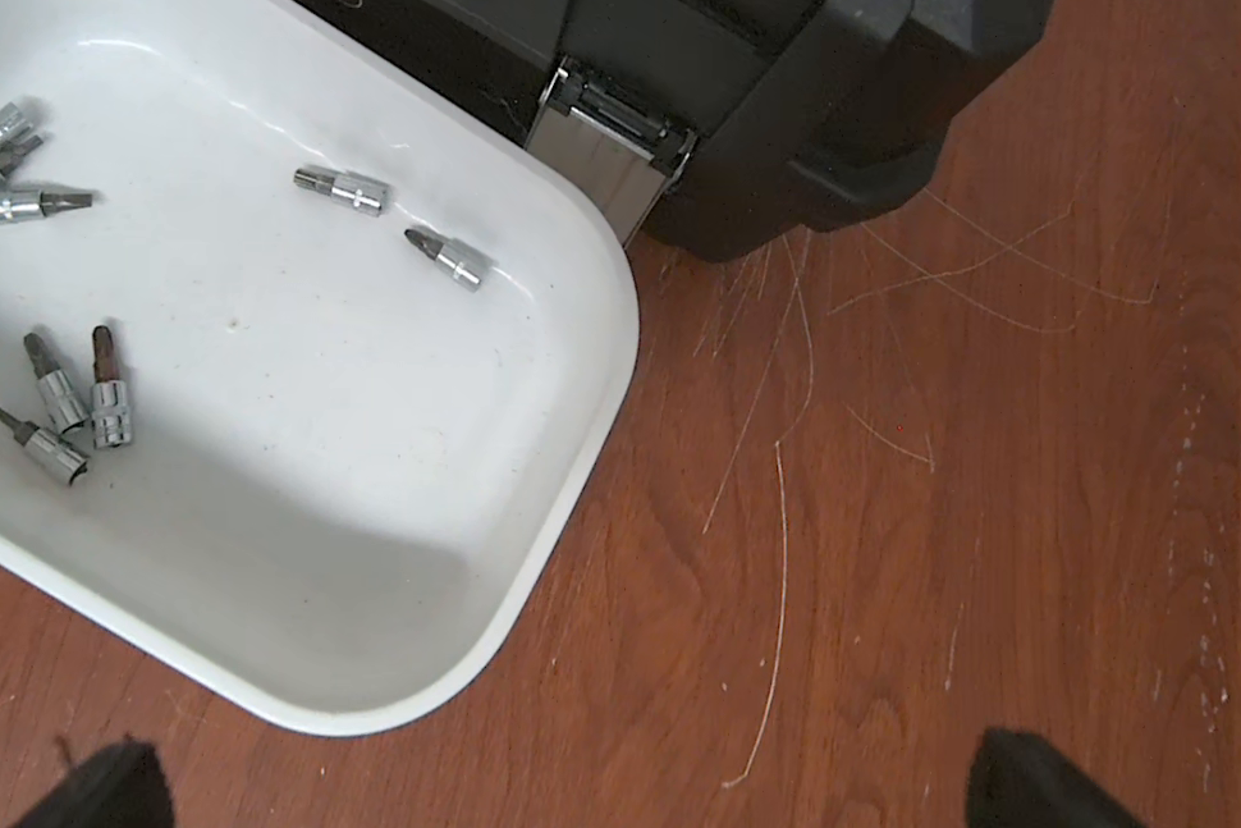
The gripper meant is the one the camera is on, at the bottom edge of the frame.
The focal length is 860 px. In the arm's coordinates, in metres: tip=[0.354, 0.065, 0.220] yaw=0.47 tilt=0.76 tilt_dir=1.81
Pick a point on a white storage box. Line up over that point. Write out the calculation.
White storage box: pixel (314, 536)
Spot straight below the gripper: (463, 655)
Error right in the picture ≈ -0.045 m
Error up in the picture ≈ 0.030 m
Picture right, in the arm's axes = (cos(yaw), sin(yaw)) = (cos(0.47), sin(0.47)) = (0.892, 0.453)
Picture up, in the arm's axes = (-sin(yaw), cos(yaw)) = (-0.453, 0.892)
Move = error right × picture right + error up × picture up = -0.045 × (0.892, 0.453) + 0.030 × (-0.453, 0.892) = (-0.054, 0.006) m
Goal = tip + move = (0.354, 0.065) + (-0.054, 0.006) = (0.300, 0.071) m
Distance to move = √((-0.054)² + 0.006²) = 0.054 m
Lined up before moving (within 0.02 m)? 0.054 ≥ 0.02, so no
